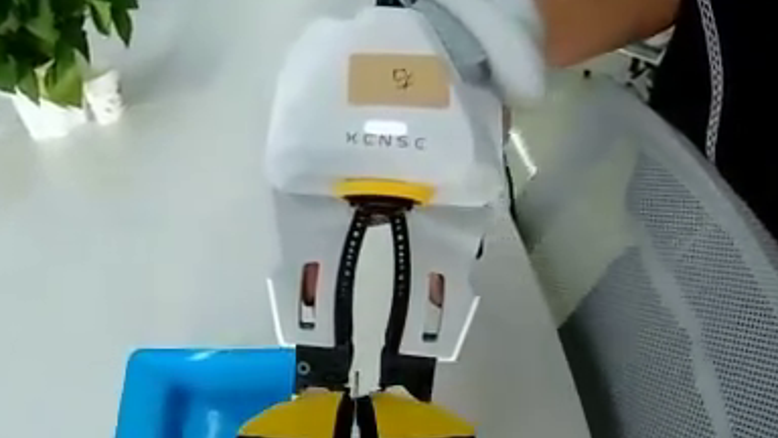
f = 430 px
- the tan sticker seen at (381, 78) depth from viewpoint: 10.4 centimetres
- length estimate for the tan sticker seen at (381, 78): 2.5 centimetres
